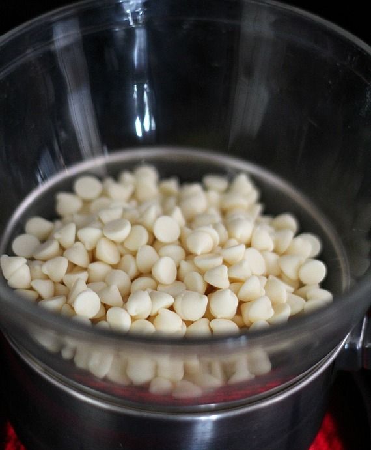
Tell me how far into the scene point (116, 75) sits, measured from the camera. Maybe 0.380 m.
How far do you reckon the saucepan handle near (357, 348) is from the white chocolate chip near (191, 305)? roughly 0.059 m
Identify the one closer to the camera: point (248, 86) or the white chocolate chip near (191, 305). It looks like the white chocolate chip near (191, 305) is nearer.
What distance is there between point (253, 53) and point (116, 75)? Around 0.054 m.
